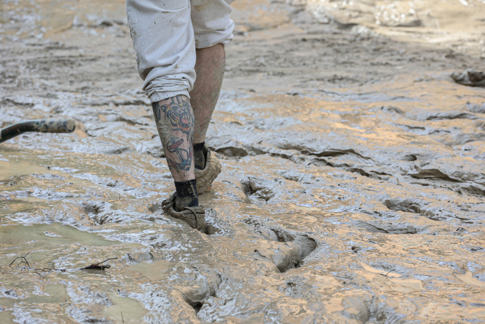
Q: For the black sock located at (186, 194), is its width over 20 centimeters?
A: No
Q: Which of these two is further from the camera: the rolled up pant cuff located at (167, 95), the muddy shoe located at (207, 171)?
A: Farther: the muddy shoe
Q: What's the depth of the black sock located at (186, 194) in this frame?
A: 150.5 centimeters from the camera.
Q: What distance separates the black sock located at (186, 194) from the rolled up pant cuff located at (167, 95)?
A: Approximately 27.4 centimeters.
